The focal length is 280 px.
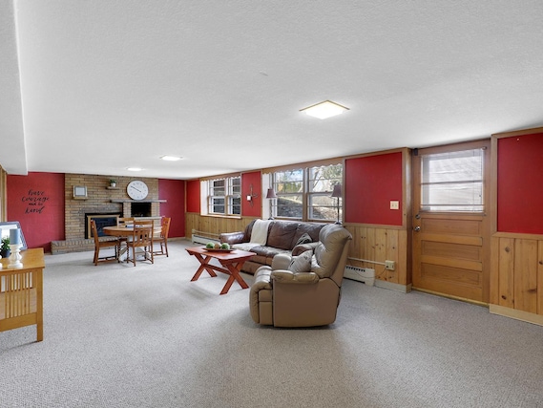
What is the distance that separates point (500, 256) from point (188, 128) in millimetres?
3778

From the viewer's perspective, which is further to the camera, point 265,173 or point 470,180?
point 265,173

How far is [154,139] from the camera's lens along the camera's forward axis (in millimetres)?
3475

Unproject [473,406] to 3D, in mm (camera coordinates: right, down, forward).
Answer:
(1270, 1272, 1801)

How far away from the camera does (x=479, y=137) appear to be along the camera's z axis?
344 centimetres

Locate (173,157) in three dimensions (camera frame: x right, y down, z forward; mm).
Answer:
(-1689, -801, 4850)

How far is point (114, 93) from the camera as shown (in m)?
2.02

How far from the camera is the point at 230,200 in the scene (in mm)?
7889

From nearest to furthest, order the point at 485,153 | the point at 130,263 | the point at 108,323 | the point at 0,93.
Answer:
the point at 0,93, the point at 108,323, the point at 485,153, the point at 130,263

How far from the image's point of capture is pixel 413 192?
417cm

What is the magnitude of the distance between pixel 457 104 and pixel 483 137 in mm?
1543

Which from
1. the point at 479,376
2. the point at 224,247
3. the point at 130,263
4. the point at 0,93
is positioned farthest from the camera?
the point at 130,263

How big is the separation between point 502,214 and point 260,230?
3.86 metres

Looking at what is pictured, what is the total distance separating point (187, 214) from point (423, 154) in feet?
24.2

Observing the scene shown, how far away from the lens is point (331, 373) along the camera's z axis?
2.12m

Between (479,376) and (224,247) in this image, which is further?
(224,247)

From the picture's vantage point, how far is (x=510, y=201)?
10.5 feet

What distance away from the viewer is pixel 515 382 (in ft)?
6.69

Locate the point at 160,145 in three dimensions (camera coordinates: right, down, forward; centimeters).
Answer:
(-152, -80, 387)

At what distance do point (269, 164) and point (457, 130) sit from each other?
11.5 feet

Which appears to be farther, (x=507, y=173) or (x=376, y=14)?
(x=507, y=173)

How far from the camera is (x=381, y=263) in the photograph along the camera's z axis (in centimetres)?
436

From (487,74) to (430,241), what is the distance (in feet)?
9.15
